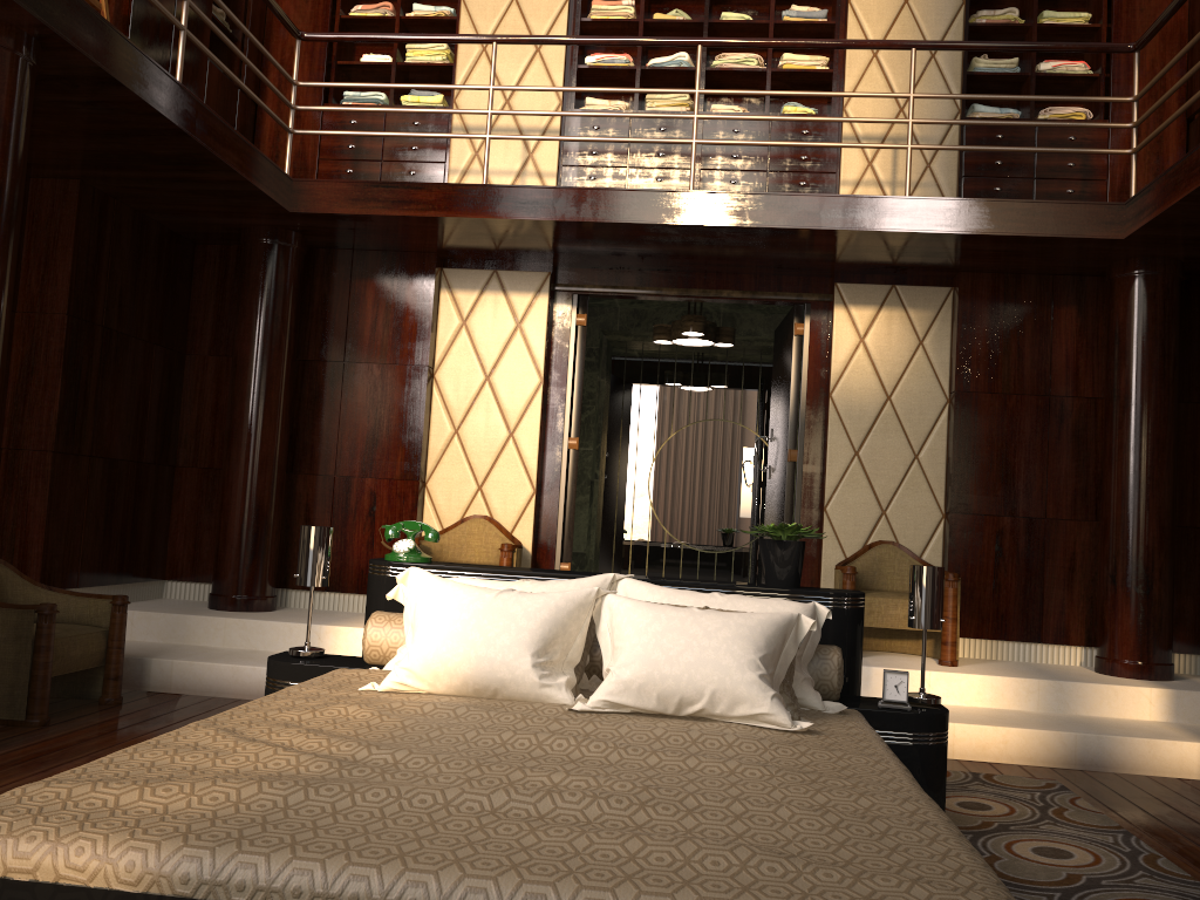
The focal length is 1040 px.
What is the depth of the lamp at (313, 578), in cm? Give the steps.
Endpoints: (316, 526), (306, 657)
Actual size ≈ 39.9 cm
Size in pixels = √((316 - 306)² + (657 - 526)²) = 131 px
Distance = focal length · actual size / size in pixels = 1040 · 39.9 / 131 = 316.8 cm
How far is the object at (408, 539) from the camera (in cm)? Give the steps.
Endpoints: (380, 536), (440, 536)
Actual size ≈ 19.3 cm
Size in pixels = 440 - 380 = 60 px
Distance = focal length · actual size / size in pixels = 1040 · 19.3 / 60 = 334.5 cm
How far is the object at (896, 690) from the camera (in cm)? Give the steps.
Endpoints: (894, 669), (894, 709)
Actual size ≈ 11.1 cm
Size in pixels = 709 - 669 = 40 px
Distance = focal length · actual size / size in pixels = 1040 · 11.1 / 40 = 288.6 cm
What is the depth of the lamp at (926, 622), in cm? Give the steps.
Endpoints: (928, 564), (921, 698)
Actual size ≈ 38.7 cm
Size in pixels = √((928 - 921)² + (698 - 564)²) = 134 px
Distance = focal length · actual size / size in pixels = 1040 · 38.7 / 134 = 300.4 cm
